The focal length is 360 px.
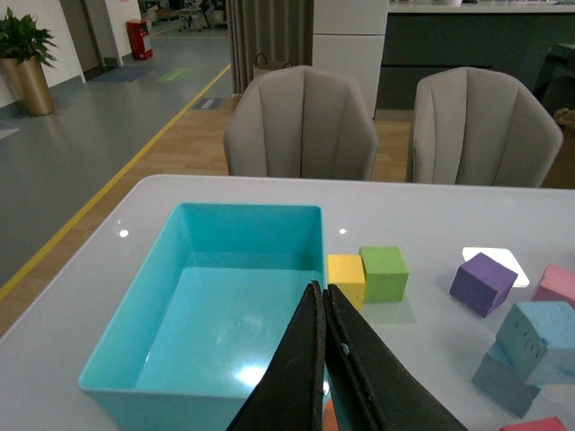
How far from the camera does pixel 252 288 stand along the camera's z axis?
0.570 m

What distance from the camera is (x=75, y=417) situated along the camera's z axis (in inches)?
16.04

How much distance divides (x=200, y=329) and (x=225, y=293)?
0.075 metres

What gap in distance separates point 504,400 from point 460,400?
0.154ft

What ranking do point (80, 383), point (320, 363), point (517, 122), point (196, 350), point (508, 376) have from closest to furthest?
point (320, 363) → point (80, 383) → point (508, 376) → point (196, 350) → point (517, 122)

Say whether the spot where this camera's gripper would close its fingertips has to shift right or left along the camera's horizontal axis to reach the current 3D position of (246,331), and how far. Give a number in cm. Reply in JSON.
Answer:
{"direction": "left", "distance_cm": 6.6}

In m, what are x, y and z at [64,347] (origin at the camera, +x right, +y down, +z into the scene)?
(-0.306, 0.174, 0.487)

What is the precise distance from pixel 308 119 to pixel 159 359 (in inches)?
27.90

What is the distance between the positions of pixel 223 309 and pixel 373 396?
1.638ft

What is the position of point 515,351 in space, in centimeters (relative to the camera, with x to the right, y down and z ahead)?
(24.3, 14.0, 37.9)

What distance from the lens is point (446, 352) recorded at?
1.545 ft

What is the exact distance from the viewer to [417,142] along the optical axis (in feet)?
3.093

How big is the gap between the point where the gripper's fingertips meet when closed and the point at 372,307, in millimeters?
463

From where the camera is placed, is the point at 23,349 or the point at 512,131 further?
the point at 512,131

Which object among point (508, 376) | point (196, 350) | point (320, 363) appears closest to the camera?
point (320, 363)

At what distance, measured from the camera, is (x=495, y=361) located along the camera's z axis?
1.297 ft

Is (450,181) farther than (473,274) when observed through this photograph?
Yes

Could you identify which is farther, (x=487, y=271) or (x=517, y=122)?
(x=517, y=122)

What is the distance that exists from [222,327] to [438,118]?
781 mm

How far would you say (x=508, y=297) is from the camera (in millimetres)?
546

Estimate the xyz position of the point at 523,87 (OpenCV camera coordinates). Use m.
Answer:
(0.626, -0.353, 0.941)

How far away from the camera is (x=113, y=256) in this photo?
64.8 centimetres

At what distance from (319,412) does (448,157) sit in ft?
3.366

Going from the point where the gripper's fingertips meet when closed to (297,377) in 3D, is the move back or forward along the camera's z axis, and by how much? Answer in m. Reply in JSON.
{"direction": "back", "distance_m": 0.037}

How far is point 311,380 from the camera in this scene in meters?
0.064

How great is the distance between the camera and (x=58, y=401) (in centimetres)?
42.4

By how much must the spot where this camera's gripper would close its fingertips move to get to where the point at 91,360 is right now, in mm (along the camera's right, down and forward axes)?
(-198, 114, 240)
